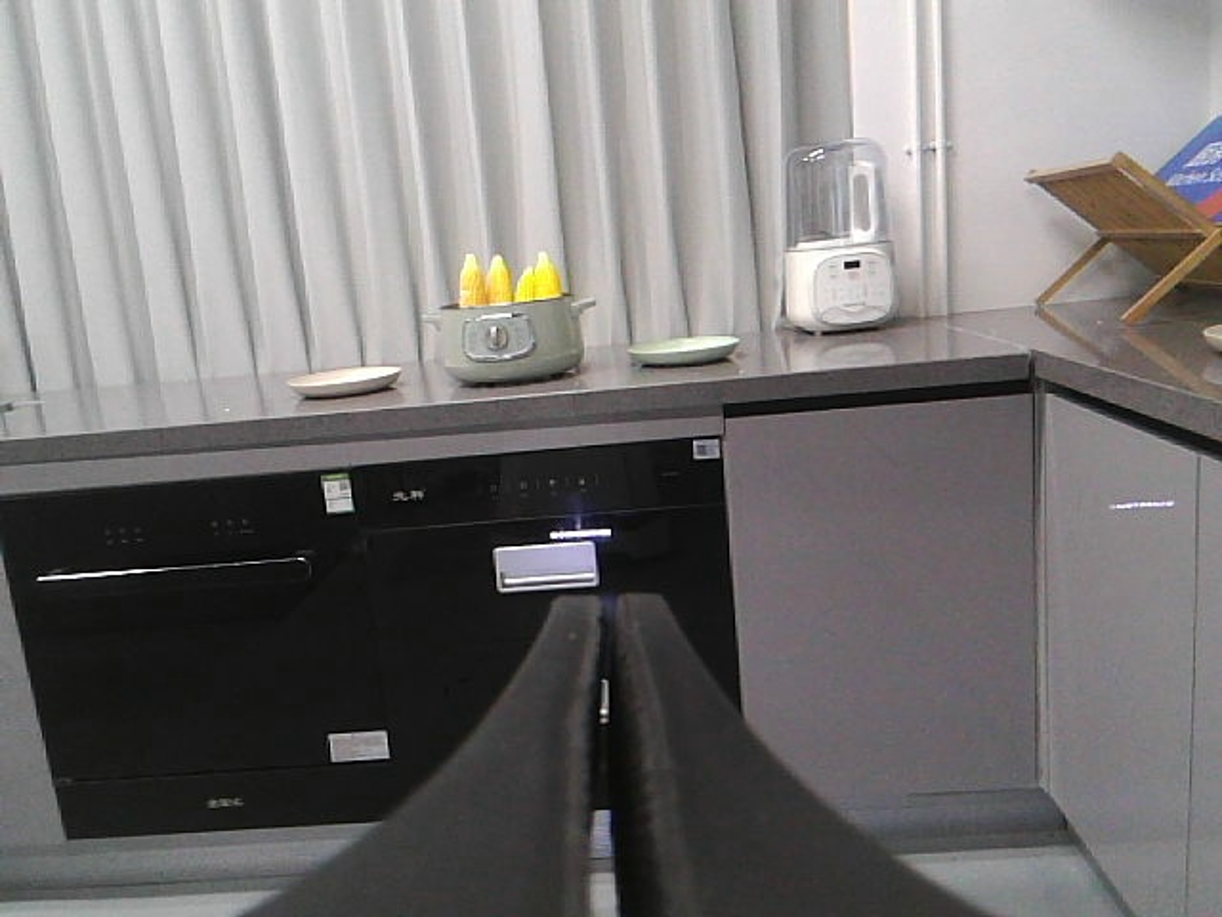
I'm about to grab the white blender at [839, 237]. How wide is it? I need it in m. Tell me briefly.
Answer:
0.20 m, roughly.
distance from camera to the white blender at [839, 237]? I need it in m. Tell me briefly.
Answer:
The white blender at [839, 237] sits about 1.84 m away.
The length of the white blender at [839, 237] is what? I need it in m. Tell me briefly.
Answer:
About 0.36 m, I think.
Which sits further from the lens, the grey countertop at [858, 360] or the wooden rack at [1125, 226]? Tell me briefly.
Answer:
Farther: the wooden rack
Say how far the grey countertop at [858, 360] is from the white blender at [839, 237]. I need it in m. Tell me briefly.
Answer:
About 0.45 m apart.
